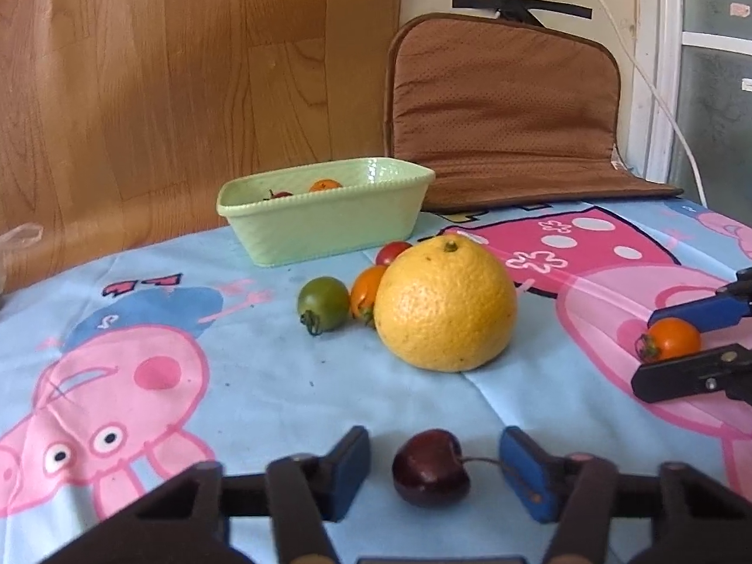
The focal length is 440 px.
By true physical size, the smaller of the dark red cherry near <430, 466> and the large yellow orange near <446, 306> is the dark red cherry.
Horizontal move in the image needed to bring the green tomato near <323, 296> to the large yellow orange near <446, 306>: right.
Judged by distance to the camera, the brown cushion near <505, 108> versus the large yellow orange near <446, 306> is farther.
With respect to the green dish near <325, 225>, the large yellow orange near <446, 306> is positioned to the right in the frame.
